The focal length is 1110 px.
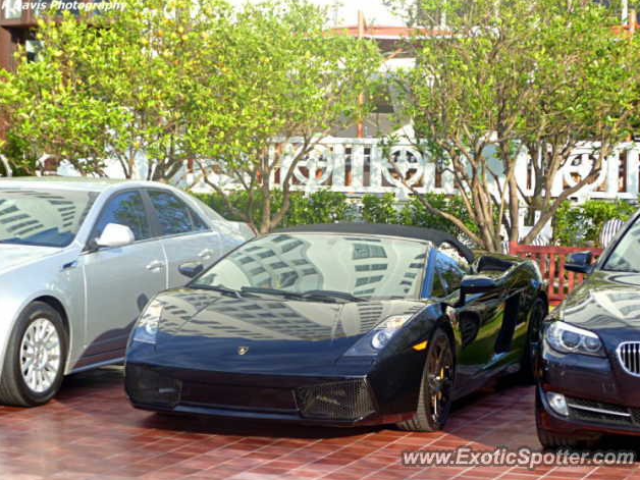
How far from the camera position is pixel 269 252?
8071 millimetres

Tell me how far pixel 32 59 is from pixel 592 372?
71.0ft

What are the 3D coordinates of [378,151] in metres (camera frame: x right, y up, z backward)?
(1.04, 1.57, -19.73)

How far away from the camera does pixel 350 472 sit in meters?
6.03

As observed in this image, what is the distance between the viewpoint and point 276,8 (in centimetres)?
1758

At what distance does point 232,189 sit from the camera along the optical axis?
65.6 ft

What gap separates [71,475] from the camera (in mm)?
5924

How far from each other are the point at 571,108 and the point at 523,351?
677cm

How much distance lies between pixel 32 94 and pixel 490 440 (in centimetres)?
1108

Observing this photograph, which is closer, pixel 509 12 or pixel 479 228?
pixel 509 12

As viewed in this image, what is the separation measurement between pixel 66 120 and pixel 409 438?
1009 centimetres

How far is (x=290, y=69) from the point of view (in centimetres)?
1644

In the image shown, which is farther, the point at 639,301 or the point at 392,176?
the point at 392,176

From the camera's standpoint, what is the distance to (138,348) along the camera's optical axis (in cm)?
695

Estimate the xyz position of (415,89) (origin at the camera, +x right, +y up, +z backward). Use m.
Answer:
(1.31, 2.07, -15.26)

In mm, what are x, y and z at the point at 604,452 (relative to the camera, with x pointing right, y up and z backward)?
(1690, -1264, -6602)

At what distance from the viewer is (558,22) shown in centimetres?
1455

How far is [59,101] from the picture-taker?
15.9 metres

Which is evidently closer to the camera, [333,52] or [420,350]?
[420,350]

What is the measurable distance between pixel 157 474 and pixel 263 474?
1.85ft

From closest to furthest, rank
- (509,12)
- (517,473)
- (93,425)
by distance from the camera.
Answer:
(517,473) < (93,425) < (509,12)

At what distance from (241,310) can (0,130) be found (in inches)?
603

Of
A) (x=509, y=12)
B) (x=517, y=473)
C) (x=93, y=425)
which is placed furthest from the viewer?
(x=509, y=12)
